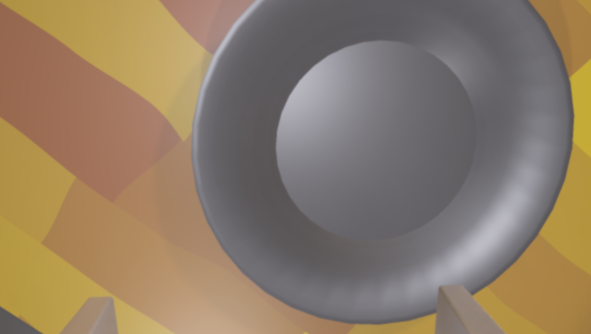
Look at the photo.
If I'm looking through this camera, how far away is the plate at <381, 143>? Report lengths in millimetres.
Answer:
216 mm.
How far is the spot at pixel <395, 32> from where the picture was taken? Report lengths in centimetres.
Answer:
I'd say 20.3 cm.
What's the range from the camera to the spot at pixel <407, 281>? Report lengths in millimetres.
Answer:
Around 225 mm.
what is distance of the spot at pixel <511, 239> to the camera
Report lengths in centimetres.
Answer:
Roughly 22.0 cm from the viewpoint.
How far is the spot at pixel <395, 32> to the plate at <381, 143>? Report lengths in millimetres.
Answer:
Straight line: 49 mm.
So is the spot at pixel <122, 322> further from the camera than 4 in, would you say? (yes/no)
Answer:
Yes
